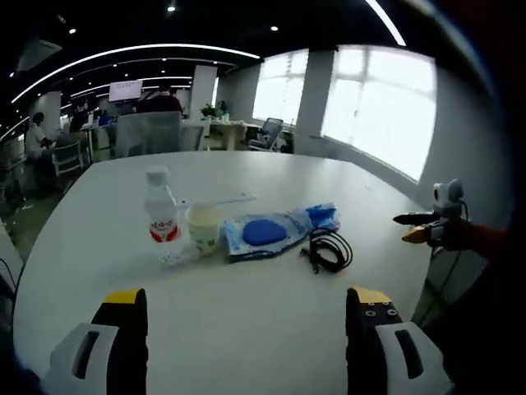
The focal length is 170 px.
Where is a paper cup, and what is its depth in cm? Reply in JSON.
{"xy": [204, 228], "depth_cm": 29.2}
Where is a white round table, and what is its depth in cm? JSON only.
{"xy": [246, 321], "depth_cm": 22.8}
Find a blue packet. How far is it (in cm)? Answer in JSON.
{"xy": [323, 216], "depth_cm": 47.2}
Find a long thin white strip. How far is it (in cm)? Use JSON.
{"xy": [215, 199], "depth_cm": 51.0}
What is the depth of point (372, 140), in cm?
187.9
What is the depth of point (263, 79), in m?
3.615
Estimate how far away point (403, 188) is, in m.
1.553
